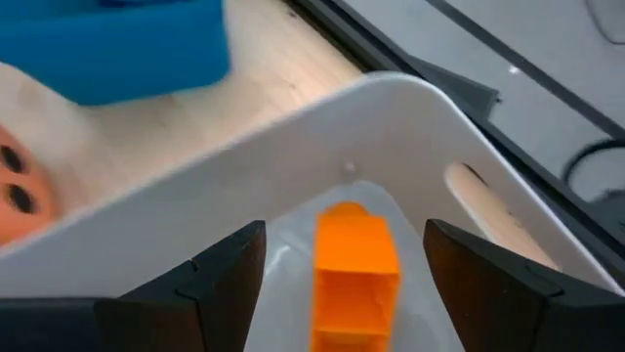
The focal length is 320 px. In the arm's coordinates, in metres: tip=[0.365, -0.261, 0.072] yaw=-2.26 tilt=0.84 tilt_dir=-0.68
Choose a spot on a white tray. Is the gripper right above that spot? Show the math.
White tray: at (392, 108)
Where the gripper would land: (342, 241)
Gap right in the picture ≈ 0.020 m
Gap up in the picture ≈ 0.049 m
Picture right, in the arm's axes = (cos(yaw), sin(yaw)) = (cos(-2.26), sin(-2.26)) = (-0.636, -0.772)
Picture up, in the arm's axes = (-sin(yaw), cos(yaw)) = (0.772, -0.636)
Move = gap right × picture right + gap up × picture up = 0.020 × (-0.636, -0.772) + 0.049 × (0.772, -0.636) = (0.025, -0.047) m
Goal = tip + move = (0.365, -0.261) + (0.025, -0.047) = (0.390, -0.308) m
Length of the move = √(0.025² + (-0.047)²) = 0.053 m
Lined up (within 0.02 m)? 0.053 ≥ 0.02, so no
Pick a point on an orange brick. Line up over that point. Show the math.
Orange brick: at (356, 259)
Where the gripper would land: (342, 241)
Gap right in the picture ≈ 0.005 m
Gap up in the picture ≈ -0.008 m
Picture right, in the arm's axes = (cos(yaw), sin(yaw)) = (cos(-2.26), sin(-2.26)) = (-0.636, -0.772)
Picture up, in the arm's axes = (-sin(yaw), cos(yaw)) = (0.772, -0.636)
Move = gap right × picture right + gap up × picture up = 0.005 × (-0.636, -0.772) + (-0.008) × (0.772, -0.636) = (-0.009, 0.001) m
Goal = tip + move = (0.365, -0.261) + (-0.009, 0.001) = (0.356, -0.260) m
Length of the move = √((-0.009)² + 0.001²) = 0.009 m
Lined up before moving (within 0.02 m)? 0.009 < 0.02, so yes
